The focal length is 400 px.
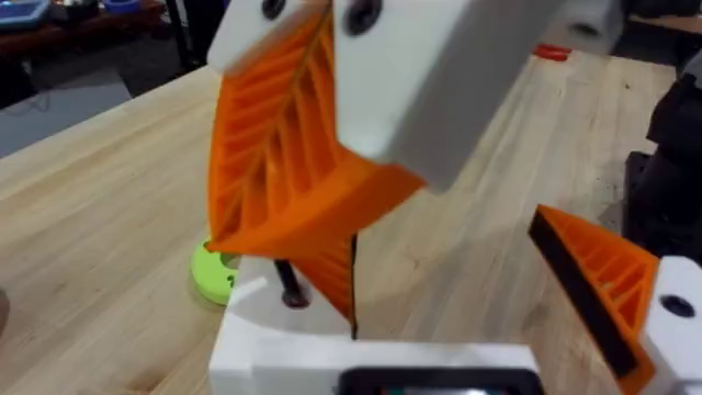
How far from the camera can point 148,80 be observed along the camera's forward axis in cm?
253.7

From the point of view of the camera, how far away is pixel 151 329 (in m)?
0.33

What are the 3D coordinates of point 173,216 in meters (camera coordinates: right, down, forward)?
(-0.189, 0.017, 0.434)

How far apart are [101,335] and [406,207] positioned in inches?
12.26

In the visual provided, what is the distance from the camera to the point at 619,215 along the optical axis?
0.44 metres

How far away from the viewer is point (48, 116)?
1305 mm

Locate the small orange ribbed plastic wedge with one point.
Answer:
(328,272)

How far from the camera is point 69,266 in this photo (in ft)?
1.25

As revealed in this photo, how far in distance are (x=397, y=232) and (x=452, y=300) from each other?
0.09 m

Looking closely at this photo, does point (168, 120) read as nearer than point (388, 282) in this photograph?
No

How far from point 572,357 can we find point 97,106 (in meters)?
1.54

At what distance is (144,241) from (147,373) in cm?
14.7

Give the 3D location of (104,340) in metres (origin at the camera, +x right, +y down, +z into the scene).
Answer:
(-0.196, 0.112, 0.322)

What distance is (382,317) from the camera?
34.2cm

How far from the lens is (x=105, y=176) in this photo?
49.0 centimetres

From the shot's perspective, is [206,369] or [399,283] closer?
[206,369]

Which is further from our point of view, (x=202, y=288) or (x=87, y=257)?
(x=87, y=257)

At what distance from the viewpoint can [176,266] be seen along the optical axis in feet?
1.25
